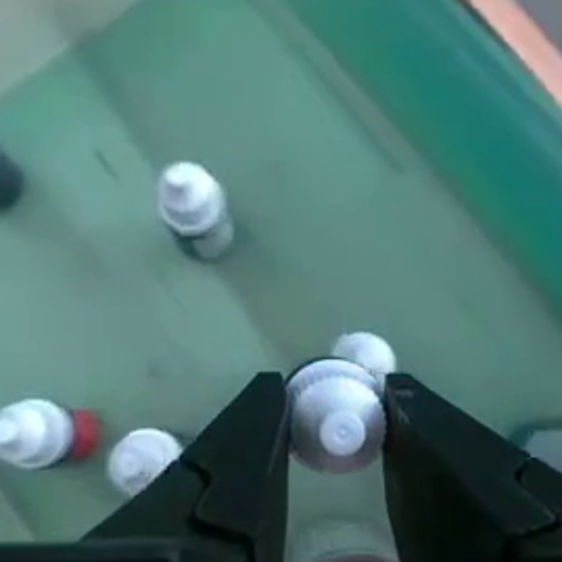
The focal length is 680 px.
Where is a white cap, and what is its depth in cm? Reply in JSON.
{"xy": [145, 452], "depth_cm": 16.7}
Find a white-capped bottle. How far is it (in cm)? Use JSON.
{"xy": [335, 400], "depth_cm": 9.8}
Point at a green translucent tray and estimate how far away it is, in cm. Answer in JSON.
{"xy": [141, 40], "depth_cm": 23.8}
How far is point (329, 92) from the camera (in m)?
0.231
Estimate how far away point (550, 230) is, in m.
0.215
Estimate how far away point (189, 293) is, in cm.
21.7
